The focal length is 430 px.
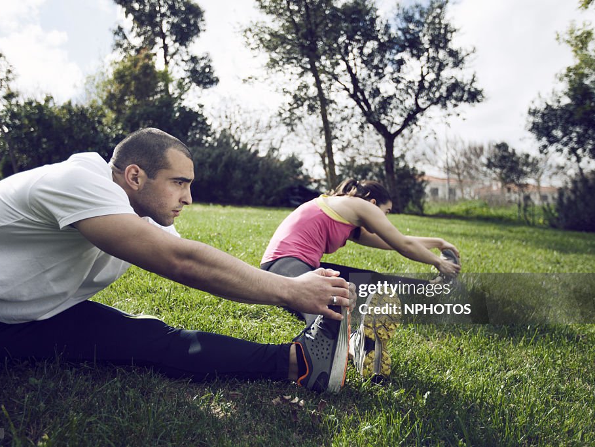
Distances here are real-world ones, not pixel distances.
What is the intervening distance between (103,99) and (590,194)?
24010 millimetres

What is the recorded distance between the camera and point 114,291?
3.50 m

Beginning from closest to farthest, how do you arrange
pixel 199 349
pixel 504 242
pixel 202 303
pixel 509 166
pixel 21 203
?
pixel 21 203, pixel 199 349, pixel 202 303, pixel 504 242, pixel 509 166

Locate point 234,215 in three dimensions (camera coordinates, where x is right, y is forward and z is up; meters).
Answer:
(-1.68, 11.19, 0.22)

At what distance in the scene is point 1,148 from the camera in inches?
758

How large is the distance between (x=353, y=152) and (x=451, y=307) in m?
22.9

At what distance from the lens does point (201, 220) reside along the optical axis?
849cm

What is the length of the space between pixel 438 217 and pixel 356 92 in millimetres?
7026

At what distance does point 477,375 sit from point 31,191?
2399 mm

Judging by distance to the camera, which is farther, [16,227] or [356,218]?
[356,218]

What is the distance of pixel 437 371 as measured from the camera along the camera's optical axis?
246 centimetres

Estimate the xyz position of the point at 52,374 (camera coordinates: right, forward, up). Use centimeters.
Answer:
(-113, 192, -70)

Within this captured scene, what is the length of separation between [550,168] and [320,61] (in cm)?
2010

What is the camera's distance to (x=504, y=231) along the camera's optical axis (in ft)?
40.5

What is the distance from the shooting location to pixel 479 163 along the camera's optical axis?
32.4m

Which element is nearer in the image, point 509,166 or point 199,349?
point 199,349

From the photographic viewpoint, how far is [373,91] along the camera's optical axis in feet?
66.4

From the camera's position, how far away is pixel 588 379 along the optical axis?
2549 millimetres

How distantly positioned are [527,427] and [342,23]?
20.2 meters

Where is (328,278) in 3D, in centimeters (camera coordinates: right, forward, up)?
(13, 173, -22)

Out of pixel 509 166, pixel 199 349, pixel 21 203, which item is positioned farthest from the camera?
pixel 509 166

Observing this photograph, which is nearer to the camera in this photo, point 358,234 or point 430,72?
point 358,234

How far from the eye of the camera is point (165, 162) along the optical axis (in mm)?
1964
